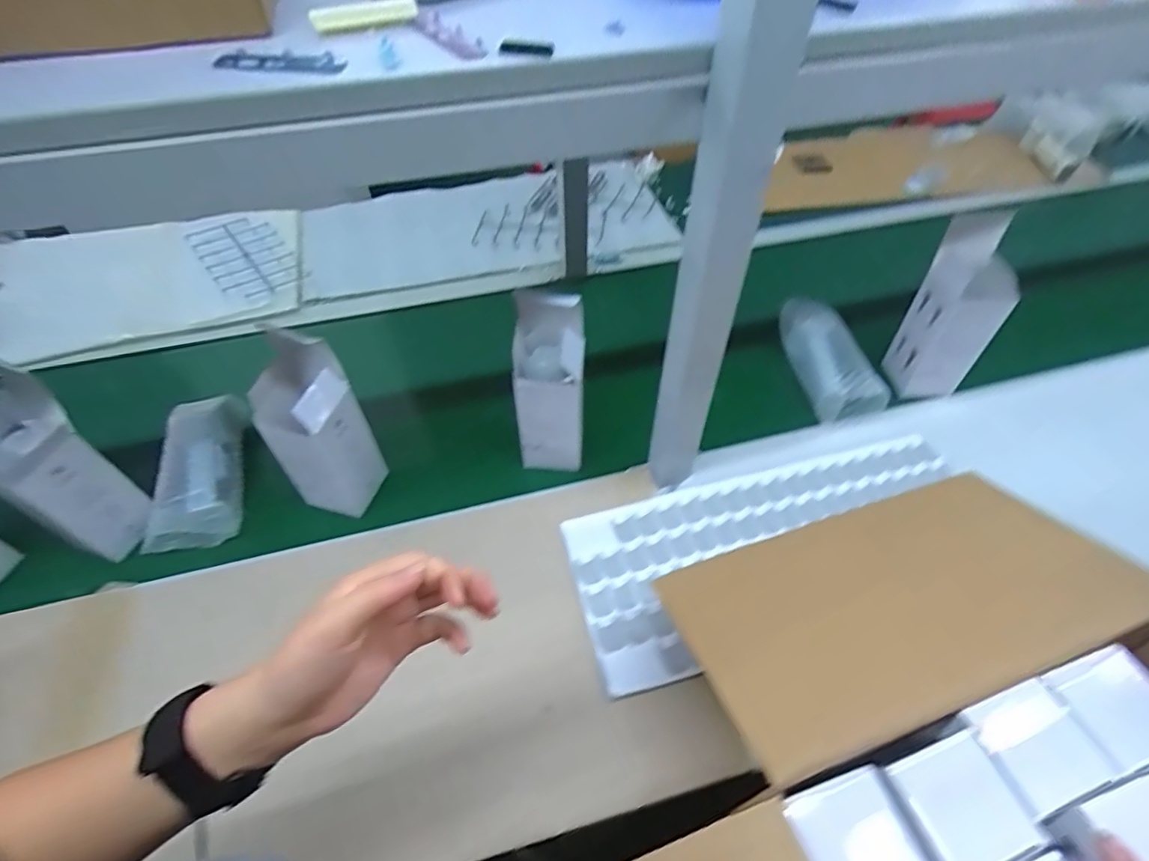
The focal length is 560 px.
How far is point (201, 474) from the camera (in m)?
0.66
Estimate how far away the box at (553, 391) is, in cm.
63.7
